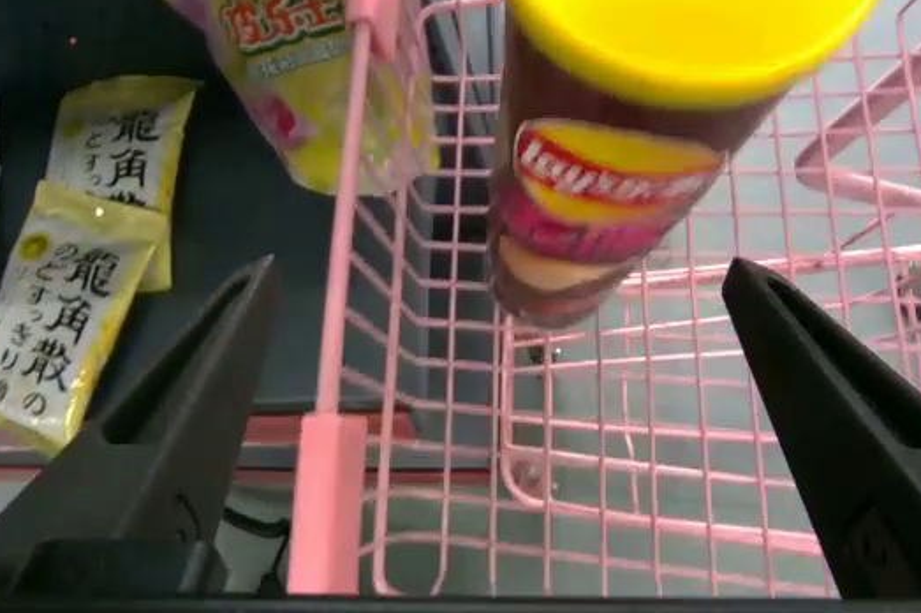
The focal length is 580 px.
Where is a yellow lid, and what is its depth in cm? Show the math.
Position in the image: (691, 43)
Opposite edges: (534, 43), (844, 43)
Apparent size = 844 - 534 = 310 px
Real size ≈ 5.7 cm
Depth = focal length × real size / apparent size = 580 × 5.7 / 310 = 10.7 cm
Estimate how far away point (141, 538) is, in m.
0.068
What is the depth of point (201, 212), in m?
0.473
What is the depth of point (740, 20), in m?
0.107
